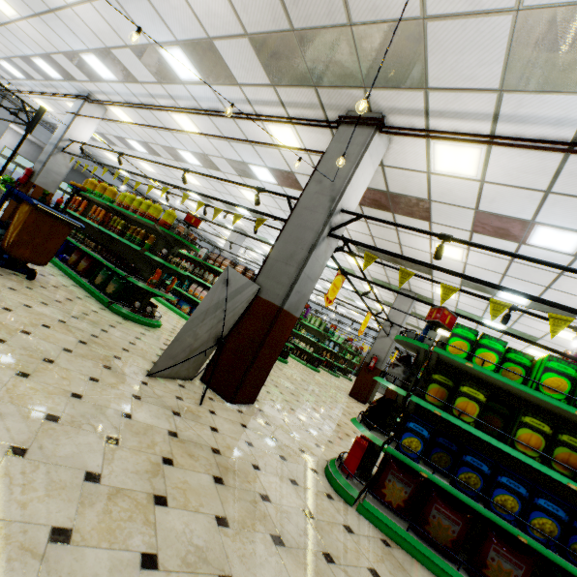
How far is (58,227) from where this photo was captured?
4690 millimetres

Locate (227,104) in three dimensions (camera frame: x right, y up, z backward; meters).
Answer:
(-1.36, 4.04, -6.76)

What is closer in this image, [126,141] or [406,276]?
[406,276]

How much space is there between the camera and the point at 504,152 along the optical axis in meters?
4.52

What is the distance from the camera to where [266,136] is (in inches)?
283

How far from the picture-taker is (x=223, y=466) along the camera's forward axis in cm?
275

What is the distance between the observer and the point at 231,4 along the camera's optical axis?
14.4 feet

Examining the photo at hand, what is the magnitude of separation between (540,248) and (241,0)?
6.69 metres

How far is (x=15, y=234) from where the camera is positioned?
435cm

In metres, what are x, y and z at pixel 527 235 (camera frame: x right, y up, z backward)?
(4.53, 1.00, -6.02)

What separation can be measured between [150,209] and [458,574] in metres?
7.31

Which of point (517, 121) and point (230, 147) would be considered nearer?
point (517, 121)

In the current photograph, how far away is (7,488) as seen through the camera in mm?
1514

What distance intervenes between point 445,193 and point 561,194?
1.72 metres

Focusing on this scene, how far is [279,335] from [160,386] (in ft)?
5.99

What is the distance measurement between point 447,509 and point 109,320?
5.37 meters

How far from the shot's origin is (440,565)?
285 centimetres

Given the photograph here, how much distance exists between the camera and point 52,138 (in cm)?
1006

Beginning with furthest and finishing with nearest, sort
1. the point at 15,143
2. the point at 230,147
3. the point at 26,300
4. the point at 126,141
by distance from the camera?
1. the point at 15,143
2. the point at 126,141
3. the point at 230,147
4. the point at 26,300

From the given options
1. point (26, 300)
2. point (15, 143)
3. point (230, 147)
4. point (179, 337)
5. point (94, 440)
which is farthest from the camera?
point (15, 143)

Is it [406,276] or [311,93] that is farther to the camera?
[311,93]

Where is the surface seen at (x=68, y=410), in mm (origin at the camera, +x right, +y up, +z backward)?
(-1702, -946, -2347)

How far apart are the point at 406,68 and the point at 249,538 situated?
524 centimetres
